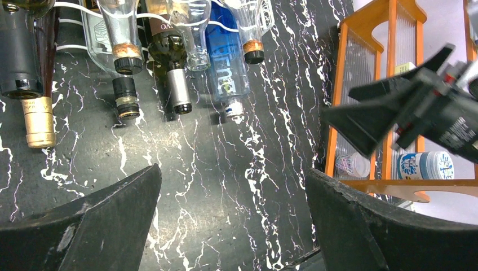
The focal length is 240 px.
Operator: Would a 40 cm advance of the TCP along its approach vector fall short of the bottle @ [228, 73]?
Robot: No.
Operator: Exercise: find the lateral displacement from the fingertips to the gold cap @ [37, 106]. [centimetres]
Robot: left 24.0
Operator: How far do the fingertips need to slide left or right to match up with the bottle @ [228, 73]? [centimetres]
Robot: left 0.9
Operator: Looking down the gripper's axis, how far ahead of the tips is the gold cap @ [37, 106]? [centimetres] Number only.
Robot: 13.6
